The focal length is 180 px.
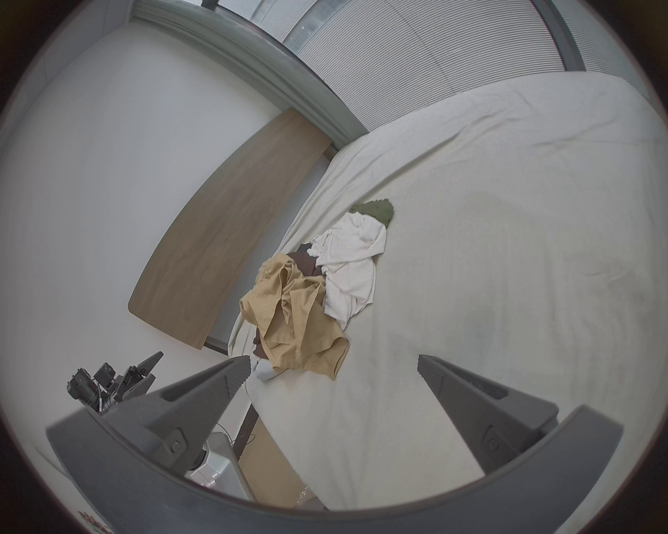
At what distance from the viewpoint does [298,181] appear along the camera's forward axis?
3.242 ft

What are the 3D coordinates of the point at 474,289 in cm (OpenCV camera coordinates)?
(19.9, 3.0, 21.4)

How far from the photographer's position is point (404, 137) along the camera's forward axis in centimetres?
59.8

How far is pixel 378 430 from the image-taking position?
19.6cm

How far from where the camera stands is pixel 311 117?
98.1 centimetres

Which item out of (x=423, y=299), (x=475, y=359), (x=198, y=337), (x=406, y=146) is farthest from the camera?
(x=198, y=337)

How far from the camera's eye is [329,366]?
1.035ft

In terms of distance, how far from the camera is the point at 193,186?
70.4 centimetres

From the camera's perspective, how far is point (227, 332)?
771 millimetres

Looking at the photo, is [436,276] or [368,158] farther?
[368,158]

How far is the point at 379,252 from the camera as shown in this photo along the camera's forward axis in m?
0.37

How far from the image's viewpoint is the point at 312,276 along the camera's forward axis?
1.448 ft

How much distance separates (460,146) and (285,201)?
839mm

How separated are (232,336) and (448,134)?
43.42 inches

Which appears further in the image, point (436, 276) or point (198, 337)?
point (198, 337)

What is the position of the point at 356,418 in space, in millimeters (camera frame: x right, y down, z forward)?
(36, 232, 227)

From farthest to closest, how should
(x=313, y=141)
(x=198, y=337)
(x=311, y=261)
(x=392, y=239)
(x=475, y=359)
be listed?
1. (x=313, y=141)
2. (x=198, y=337)
3. (x=311, y=261)
4. (x=392, y=239)
5. (x=475, y=359)

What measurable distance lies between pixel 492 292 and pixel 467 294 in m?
0.04

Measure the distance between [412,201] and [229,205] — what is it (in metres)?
0.80

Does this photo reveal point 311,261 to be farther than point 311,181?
No

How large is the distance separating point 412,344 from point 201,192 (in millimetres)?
983

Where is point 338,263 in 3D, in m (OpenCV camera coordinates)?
(0.012, -0.009, 0.397)

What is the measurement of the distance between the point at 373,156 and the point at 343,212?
13.18 inches
